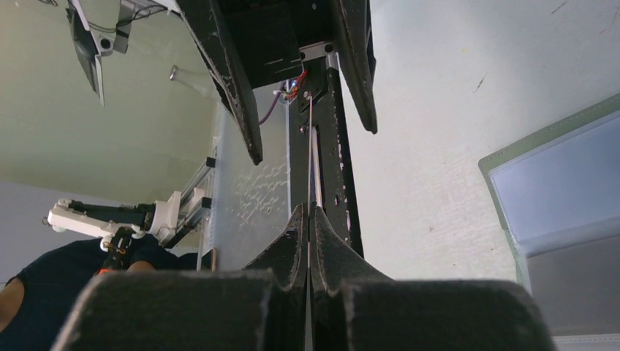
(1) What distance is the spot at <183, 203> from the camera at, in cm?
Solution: Its depth is about 103.1 cm.
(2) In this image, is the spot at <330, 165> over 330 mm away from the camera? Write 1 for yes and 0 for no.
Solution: 1
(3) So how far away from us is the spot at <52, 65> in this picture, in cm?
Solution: That's 139.5 cm.
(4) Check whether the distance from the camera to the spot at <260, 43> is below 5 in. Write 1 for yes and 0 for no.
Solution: 0
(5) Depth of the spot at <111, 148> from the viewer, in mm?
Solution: It's roughly 1703 mm from the lens.
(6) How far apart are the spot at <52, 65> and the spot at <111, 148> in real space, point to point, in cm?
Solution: Estimated: 46.6 cm.
